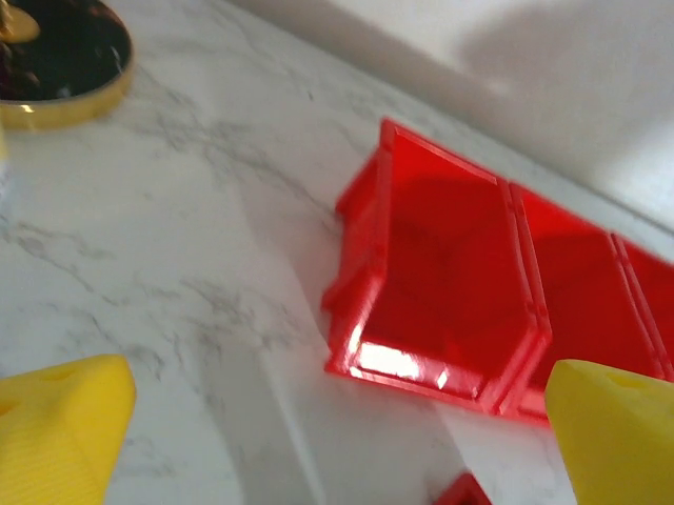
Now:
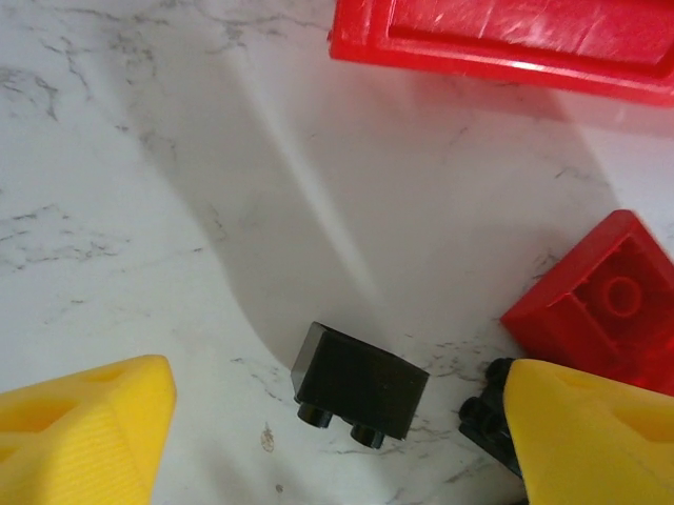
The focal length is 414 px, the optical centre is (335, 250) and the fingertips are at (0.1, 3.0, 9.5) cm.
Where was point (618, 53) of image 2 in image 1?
[457, 388]
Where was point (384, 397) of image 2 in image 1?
out of view
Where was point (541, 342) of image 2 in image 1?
out of view
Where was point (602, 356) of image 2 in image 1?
out of view
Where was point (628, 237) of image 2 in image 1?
[468, 487]
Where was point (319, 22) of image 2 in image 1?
[311, 342]
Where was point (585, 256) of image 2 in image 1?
[448, 498]
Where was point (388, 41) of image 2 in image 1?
[356, 371]
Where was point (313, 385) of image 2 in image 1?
out of view
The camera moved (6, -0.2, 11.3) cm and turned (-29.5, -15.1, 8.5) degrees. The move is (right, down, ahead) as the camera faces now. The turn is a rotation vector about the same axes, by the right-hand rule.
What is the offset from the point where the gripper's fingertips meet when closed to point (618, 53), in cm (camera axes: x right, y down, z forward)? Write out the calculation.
In image 1: (457, 388)
Lens distortion: small
Without the rotation = (457, 388) rotated by (29.5, 15.1, -8.5) degrees = (591, 141)
Parallax in y = 141 - 53 = 88 px
Pixels from centre = 141 - 250 = -109 px
Depth = (focal length · move down - pixels from centre · move ahead) / parallax = (414 · (-0.2) - (-109) · 11.3) / 88 = (-82.8 - (-1231.7)) / 88 = 1148.9 / 88 = 13.1 cm
Right of the camera ≈ 9.1 cm
Down from the camera ≈ -6.4 cm
Offset = (right, down, depth) - fingertips = (9.1, -6.4, 13.1) - (0.1, 3.0, 9.5) = (9.0, -9.4, 3.6) cm
Between the fingers? no
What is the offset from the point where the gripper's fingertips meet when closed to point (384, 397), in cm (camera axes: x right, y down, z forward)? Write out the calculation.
In image 1: out of view, so can't triangulate
Depth by eye ≈ 10.9 cm
Right of the camera = (x - centre x) · depth / focal length = (384 - 335) · 10.9 / 414 = 1.3 cm
Down from the camera = (y - centre y) · depth / focal length = (397 - 250) · 10.9 / 414 = 3.9 cm
Offset = (right, down, depth) - fingertips = (1.3, 3.9, 10.9) - (0.1, 3.0, 9.5) = (1.2, 0.9, 1.4) cm
Between the fingers? maybe
